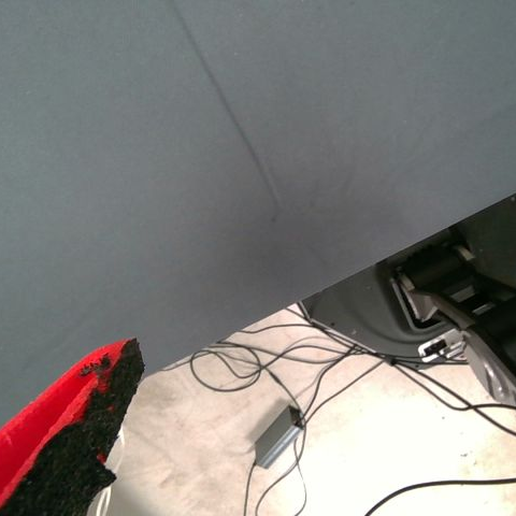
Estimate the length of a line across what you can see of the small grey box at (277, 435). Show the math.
Real size ≈ 26.7 cm
Edge pixels: (255, 460), (300, 412)
Size in pixels = sqrt((300 - 255)^2 + (460 - 412)^2) = 66 px
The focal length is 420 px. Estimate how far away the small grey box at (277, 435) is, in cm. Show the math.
Distance from the camera = focal length * real size / size in pixels = 420 * 26.7 / 66 = 169.9 cm
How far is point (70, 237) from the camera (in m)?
0.275
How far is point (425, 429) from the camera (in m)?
1.812
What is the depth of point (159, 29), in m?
0.237
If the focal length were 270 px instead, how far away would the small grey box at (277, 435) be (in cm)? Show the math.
Distance from the camera = focal length * real size / size in pixels = 270 * 26.7 / 66 = 109.2 cm
